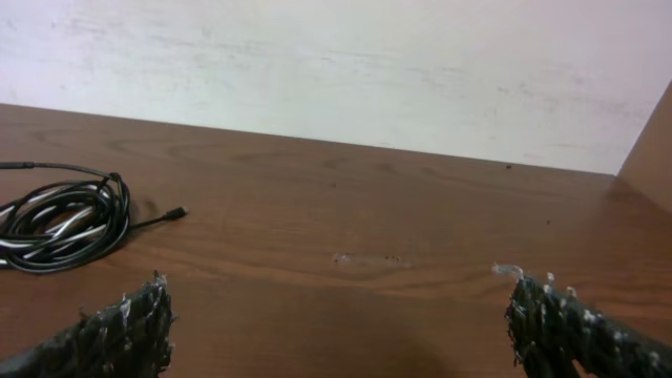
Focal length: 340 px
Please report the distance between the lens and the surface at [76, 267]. 11.9 inches.
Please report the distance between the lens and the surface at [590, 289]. 14.3 inches.
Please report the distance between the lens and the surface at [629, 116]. 23.0 inches.
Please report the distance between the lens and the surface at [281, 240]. 14.5 inches.
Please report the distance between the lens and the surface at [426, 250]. 15.1 inches.
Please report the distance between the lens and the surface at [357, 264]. 13.8 inches.
